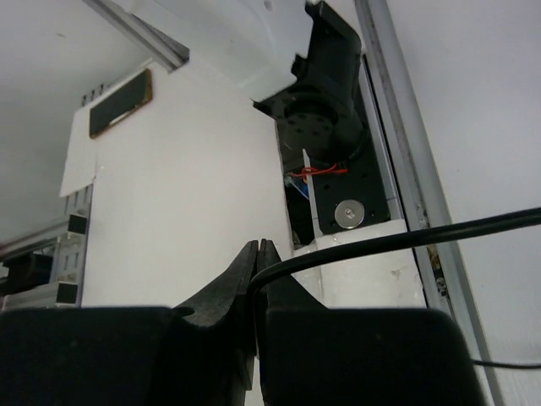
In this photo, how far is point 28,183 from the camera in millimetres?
1052

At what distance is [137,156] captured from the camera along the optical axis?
55.6 cm

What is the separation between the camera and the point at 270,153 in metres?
0.419

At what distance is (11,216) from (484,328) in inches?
59.35

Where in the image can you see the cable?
(397, 241)

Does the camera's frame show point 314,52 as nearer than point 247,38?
No

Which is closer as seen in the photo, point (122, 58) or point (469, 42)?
point (469, 42)

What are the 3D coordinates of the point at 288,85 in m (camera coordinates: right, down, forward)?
(0.011, -0.082, 0.228)

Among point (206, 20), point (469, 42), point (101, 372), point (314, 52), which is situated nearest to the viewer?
point (101, 372)

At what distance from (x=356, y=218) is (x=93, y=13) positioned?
581 millimetres

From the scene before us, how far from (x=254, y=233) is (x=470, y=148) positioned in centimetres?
23.7

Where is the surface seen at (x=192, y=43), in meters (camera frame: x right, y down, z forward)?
(-0.050, -0.102, 0.210)

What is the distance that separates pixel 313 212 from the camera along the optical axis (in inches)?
13.85

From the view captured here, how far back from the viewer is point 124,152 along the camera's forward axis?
57.6cm

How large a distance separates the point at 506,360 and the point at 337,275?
142 mm

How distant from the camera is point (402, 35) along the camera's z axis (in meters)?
0.364

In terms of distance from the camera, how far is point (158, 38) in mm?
531

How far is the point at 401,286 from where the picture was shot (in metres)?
0.288
